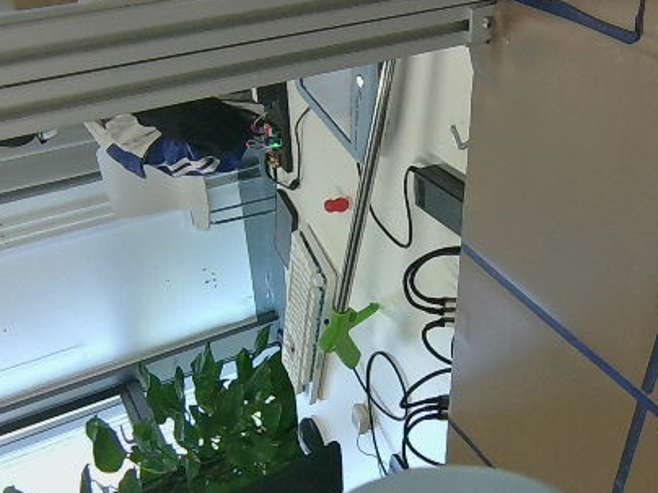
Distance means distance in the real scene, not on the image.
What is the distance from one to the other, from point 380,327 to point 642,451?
62.6cm

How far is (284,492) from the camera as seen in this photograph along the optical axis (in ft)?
3.425

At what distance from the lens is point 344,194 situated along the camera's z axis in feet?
3.700

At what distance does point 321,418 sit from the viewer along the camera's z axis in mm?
1597

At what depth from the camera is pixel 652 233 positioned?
0.491 m

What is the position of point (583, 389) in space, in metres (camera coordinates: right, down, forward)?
(0.209, 0.118, 0.604)

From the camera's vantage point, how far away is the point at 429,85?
2.748 feet

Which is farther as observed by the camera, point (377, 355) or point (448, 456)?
point (377, 355)

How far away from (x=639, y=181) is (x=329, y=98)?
58.7 cm

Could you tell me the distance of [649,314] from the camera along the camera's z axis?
51.4 centimetres

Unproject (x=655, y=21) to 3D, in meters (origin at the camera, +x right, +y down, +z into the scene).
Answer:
(0.194, -0.134, 0.445)

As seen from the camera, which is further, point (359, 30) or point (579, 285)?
point (579, 285)

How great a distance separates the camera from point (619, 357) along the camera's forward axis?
0.553 meters

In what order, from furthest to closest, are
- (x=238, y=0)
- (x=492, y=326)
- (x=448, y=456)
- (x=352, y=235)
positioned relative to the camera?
(x=352, y=235), (x=448, y=456), (x=492, y=326), (x=238, y=0)

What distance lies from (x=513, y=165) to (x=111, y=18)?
321mm

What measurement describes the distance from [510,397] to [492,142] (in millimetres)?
251

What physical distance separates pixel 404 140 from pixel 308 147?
0.315 metres

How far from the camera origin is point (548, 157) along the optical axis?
0.567m

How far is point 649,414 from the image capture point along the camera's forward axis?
0.541m

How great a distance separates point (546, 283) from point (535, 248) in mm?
31

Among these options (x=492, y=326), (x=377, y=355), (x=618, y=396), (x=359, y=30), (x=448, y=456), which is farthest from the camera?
(x=377, y=355)

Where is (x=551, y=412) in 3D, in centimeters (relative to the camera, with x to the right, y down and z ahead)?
(19.9, 14.8, 65.8)
